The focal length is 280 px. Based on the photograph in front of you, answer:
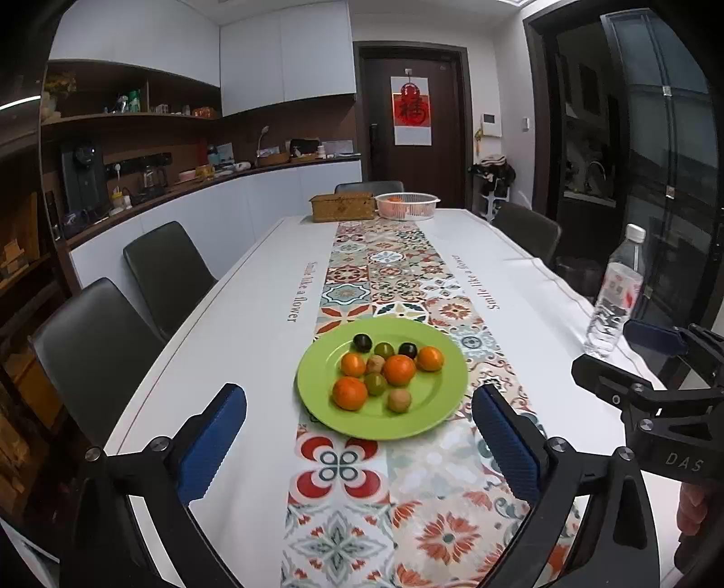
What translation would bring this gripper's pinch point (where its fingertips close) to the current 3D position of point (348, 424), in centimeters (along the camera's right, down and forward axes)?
(-1.1, 9.0, 14.6)

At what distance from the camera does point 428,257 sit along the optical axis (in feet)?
2.29

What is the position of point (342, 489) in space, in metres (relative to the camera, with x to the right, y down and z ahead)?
(-0.016, 0.176, 0.228)

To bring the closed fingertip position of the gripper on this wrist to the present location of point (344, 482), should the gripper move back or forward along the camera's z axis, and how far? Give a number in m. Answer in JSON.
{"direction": "forward", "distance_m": 0.103}

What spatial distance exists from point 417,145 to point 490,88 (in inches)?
35.52

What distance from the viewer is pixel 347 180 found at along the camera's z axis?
1857 millimetres

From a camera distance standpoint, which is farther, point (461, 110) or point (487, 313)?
point (461, 110)

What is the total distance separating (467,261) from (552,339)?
329mm

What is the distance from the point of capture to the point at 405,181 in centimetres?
226.5

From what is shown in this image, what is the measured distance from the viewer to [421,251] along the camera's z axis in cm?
73.4

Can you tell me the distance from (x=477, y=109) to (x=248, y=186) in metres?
1.97

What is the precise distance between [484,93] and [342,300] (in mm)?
2385

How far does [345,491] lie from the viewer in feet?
0.74

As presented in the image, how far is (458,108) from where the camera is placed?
1883 millimetres

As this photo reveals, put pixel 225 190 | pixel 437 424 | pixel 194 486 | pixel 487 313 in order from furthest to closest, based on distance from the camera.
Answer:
pixel 225 190
pixel 487 313
pixel 437 424
pixel 194 486

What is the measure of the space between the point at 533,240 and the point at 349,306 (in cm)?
61.2

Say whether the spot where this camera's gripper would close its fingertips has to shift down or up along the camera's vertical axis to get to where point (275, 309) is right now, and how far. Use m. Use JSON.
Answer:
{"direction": "up", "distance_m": 0.031}

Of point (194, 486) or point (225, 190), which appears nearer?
point (194, 486)

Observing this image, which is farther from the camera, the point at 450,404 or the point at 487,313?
the point at 487,313

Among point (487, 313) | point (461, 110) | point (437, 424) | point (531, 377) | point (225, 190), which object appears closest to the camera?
point (437, 424)

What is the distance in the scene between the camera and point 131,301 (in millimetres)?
756

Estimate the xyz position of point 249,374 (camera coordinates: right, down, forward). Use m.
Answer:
(-0.159, 0.097, 0.373)

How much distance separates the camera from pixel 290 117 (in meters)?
1.79

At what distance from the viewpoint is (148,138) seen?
1.11 meters

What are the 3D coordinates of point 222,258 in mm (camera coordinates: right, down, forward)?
(-804, -289, 1485)

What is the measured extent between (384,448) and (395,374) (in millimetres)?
90

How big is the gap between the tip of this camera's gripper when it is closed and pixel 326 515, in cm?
17.6
